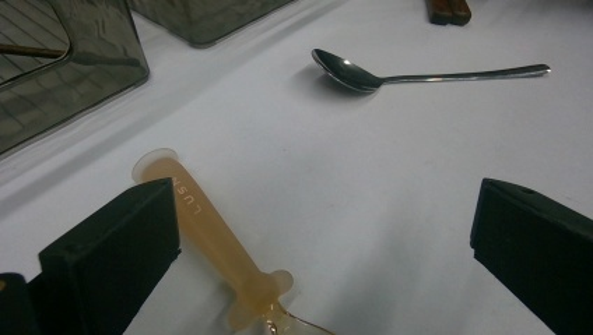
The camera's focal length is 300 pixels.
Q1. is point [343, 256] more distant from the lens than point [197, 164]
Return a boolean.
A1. False

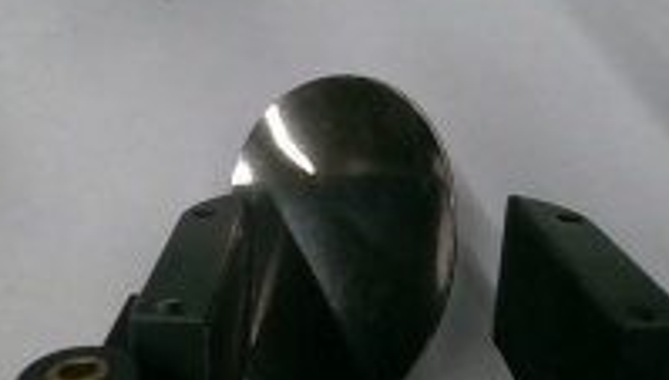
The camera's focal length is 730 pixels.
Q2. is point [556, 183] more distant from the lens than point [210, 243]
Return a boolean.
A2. True

